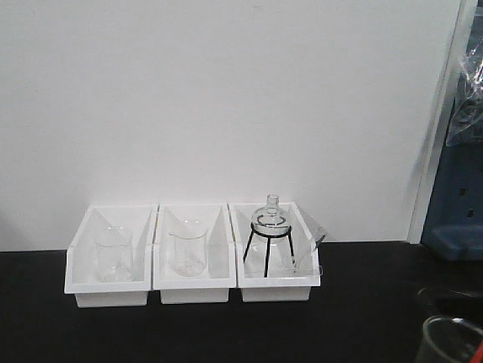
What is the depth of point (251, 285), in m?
0.770
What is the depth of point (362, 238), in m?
1.020
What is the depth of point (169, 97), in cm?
85.1
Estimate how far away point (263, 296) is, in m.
0.801
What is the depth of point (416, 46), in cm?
83.6
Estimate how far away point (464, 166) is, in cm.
91.8
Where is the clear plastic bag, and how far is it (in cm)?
(461, 131), 81.7 cm
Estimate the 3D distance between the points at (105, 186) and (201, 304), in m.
0.338
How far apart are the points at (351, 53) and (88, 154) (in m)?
0.587
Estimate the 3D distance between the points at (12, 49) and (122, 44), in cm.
21.1
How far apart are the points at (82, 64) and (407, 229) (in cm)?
83.0
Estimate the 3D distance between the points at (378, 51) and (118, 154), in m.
0.577
